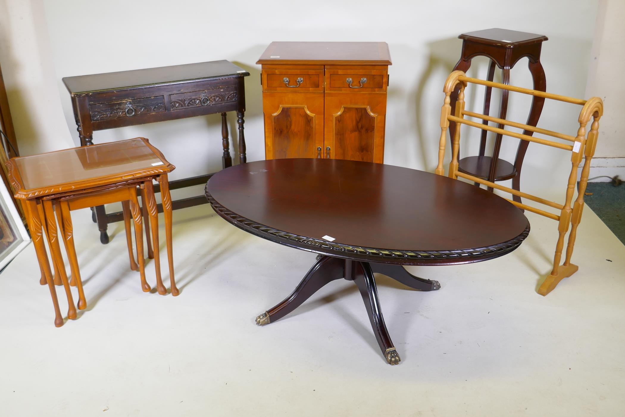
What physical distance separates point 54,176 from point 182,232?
3.68ft

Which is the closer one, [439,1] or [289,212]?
[289,212]

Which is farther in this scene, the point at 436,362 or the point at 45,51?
the point at 45,51

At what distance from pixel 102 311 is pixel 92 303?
11 cm

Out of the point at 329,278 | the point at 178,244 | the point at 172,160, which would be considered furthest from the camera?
the point at 172,160

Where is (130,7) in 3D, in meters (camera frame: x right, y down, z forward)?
(-1.19, -1.31, 3.44)

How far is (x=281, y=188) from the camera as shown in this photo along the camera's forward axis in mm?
2402

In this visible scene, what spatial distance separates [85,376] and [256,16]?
2496 mm

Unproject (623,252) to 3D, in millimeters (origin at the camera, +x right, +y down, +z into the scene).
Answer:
(1835, 261, 3107)

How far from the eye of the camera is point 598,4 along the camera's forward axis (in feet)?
11.6

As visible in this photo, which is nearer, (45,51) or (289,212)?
(289,212)

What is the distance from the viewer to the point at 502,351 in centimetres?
232

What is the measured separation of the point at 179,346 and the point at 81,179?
871mm

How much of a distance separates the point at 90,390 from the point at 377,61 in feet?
7.23

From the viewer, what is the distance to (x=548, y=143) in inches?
99.2

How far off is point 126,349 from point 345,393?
1009 mm

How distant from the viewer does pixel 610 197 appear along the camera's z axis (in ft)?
12.8

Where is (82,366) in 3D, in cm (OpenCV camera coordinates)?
(-99, 68, 226)

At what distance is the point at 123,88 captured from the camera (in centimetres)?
294

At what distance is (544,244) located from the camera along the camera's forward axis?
3236mm

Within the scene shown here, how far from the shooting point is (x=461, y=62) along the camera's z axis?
3311mm

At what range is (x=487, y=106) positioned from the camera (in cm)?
342

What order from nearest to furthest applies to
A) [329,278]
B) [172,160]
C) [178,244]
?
1. [329,278]
2. [178,244]
3. [172,160]
